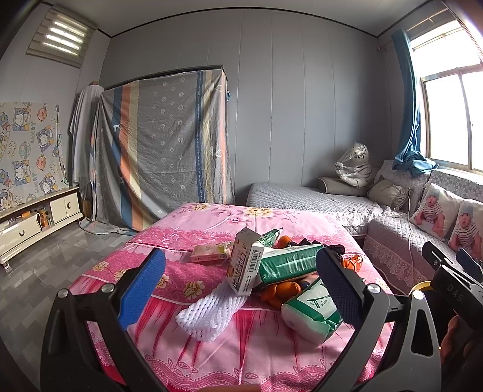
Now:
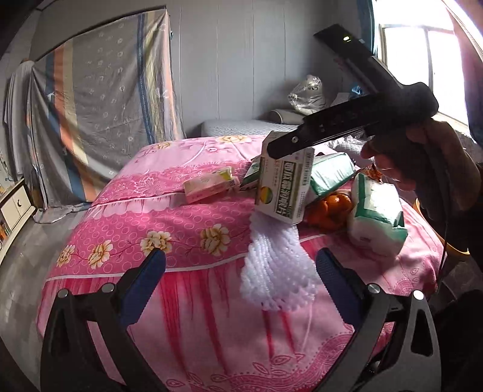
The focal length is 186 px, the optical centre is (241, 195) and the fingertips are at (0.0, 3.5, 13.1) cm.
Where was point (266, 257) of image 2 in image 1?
[206, 308]
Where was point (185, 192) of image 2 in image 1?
[192, 253]
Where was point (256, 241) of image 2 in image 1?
[206, 298]
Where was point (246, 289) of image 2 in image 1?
[178, 317]
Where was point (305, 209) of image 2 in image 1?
[255, 287]
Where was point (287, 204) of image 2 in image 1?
[237, 281]
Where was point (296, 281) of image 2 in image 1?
[210, 327]
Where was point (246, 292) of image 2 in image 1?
[178, 318]
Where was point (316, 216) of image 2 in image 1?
[266, 295]
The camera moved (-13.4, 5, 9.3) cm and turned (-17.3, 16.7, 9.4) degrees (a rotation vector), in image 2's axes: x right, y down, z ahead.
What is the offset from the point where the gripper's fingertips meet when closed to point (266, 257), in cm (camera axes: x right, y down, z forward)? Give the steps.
Match in image 1: (206, 308)
Lens distortion: large, but it mostly cancels out here
Without the rotation = (206, 308) rotated by (17.3, -16.7, -9.4) degrees = (168, 255)
Shift in x = 168 - 266 = -98 px
Pixels from centre = 168 - 241 = -73 px
Depth = (focal length * move right - pixels from centre * move ahead) / shift = (186 * (-13.4) - (-73) * 9.3) / (-98) = (-2492.4 - (-678.9)) / (-98) = -1813.5 / (-98) = 18.5 cm
Right of the camera ~ 2.6 cm
Down from the camera ~ 6.4 cm
From the fingertips = (right, down, depth) - fingertips = (2.6, 6.4, 18.5) - (0.0, 3.5, 13.1) = (2.6, 2.9, 5.4) cm
Between the fingers? no
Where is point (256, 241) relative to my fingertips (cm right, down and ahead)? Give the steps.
Match in image 1: (206, 298)
Lens distortion: large, but it mostly cancels out here
Without the rotation = (206, 298) rotated by (17.3, -16.7, -9.4) degrees = (166, 247)
Shift in x = 166 - 256 = -90 px
Pixels from centre = 166 - 241 = -75 px
Depth = (focal length * move right - pixels from centre * move ahead) / shift = (186 * (-13.4) - (-75) * 9.3) / (-90) = (-2492.4 - (-697.5)) / (-90) = -1794.9 / (-90) = 19.9 cm
Right of the camera = (x - centre x) * depth / focal length = (256 - 241) * 19.9 / 186 = 1.6 cm
Down from the camera = (y - centre y) * depth / focal length = (241 - 195) * 19.9 / 186 = 4.9 cm
From the fingertips = (right, down, depth) - fingertips = (1.6, 4.9, 19.9) - (0.0, 3.5, 13.1) = (1.6, 1.4, 6.8) cm
Between the fingers? no
